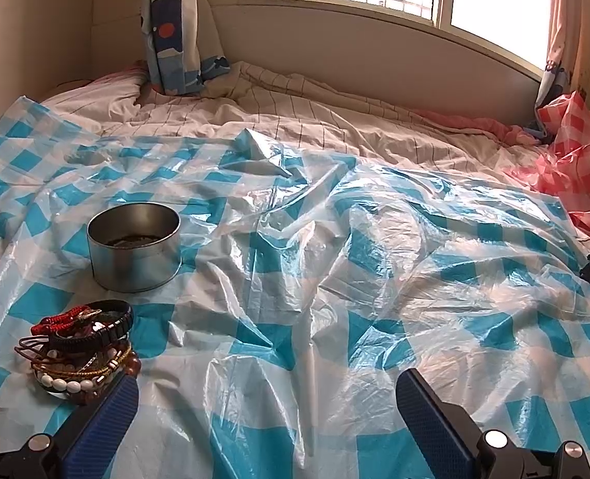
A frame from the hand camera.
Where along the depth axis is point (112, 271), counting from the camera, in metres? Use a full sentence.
Seen from the camera, point (112, 271) lies at a depth of 0.260m.
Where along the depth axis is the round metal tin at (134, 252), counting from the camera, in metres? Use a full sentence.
Seen from the camera, the round metal tin at (134, 252) lies at a depth of 0.256m.
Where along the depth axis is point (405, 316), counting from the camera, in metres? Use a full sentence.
Seen from the camera, point (405, 316) lies at a depth of 0.270m.
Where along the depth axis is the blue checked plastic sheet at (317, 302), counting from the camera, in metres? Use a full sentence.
Seen from the camera, the blue checked plastic sheet at (317, 302) lies at a depth of 0.250m.
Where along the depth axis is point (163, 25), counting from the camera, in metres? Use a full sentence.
Seen from the camera, point (163, 25) lies at a depth of 0.817m.
